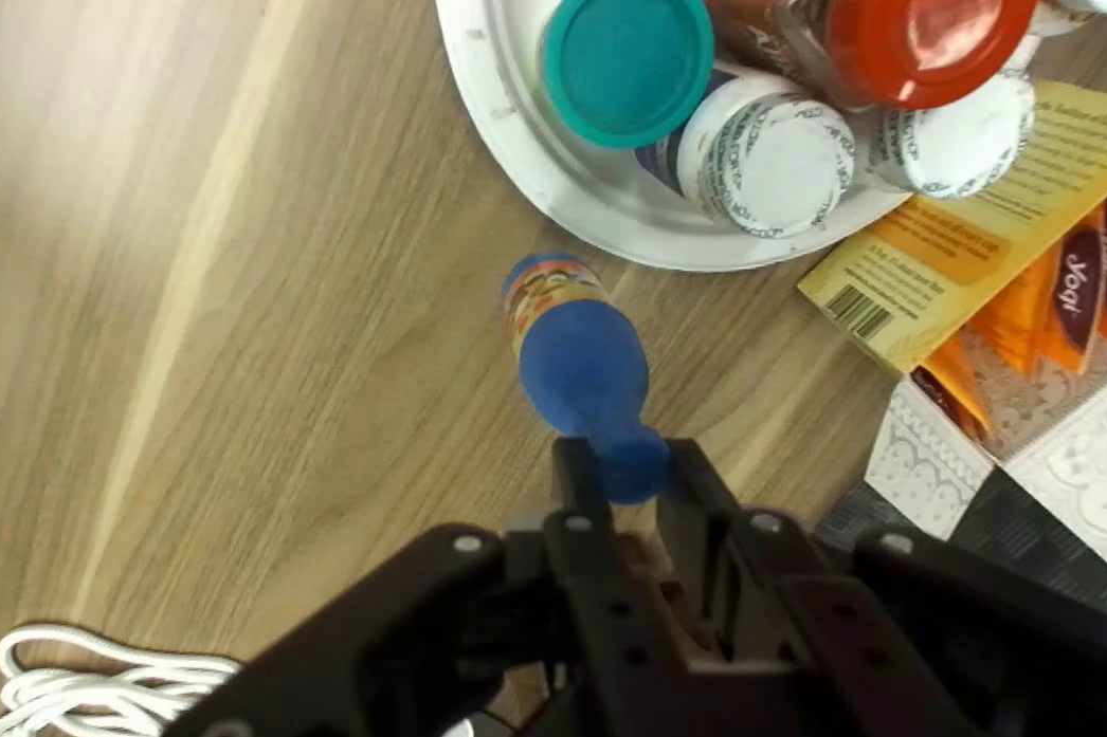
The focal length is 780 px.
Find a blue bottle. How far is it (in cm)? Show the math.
Pixel: (585, 365)
Edges: (525, 393), (647, 364)
Span in pixels = sqrt((647 - 525)**2 + (393 - 364)**2) = 125 px
Real span ~ 3.2 cm
Depth = focal length * real span / span in pixels = 780 * 3.2 / 125 = 20.0 cm
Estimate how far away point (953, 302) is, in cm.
26.3
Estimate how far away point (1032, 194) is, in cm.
26.2
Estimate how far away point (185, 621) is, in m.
0.386
